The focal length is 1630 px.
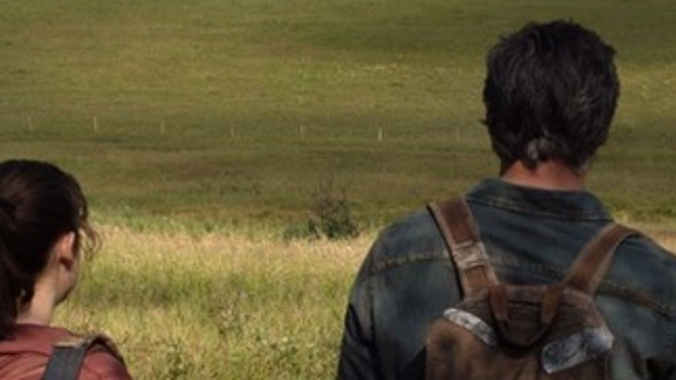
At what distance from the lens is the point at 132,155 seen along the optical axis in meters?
49.6

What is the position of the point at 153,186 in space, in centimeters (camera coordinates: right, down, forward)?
(-482, -8, 4269)

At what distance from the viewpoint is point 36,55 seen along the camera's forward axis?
72392 mm

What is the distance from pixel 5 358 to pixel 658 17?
258 ft

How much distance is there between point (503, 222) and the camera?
10.2 ft

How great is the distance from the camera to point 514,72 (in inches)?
127

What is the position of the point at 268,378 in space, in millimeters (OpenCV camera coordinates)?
(-421, 1138, 9814)

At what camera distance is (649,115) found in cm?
5801

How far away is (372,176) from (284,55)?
1126 inches

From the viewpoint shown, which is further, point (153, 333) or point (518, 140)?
point (153, 333)

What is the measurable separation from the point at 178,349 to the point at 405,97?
52.8 m

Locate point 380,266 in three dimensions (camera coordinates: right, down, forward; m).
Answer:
(0.08, 0.15, 3.23)

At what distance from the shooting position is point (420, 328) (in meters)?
3.16

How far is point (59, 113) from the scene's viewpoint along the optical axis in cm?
5953

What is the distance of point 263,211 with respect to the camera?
36.0m

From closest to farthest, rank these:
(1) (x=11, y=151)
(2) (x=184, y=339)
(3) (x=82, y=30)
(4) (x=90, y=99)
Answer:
(2) (x=184, y=339) < (1) (x=11, y=151) < (4) (x=90, y=99) < (3) (x=82, y=30)

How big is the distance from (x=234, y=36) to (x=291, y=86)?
12.2 metres

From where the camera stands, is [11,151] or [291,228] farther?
[11,151]

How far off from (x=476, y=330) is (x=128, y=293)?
13.7 metres

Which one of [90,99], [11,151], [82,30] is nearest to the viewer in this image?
[11,151]

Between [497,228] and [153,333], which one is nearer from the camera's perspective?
[497,228]

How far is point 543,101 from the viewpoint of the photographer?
3.17 meters

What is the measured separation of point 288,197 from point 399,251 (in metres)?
36.0
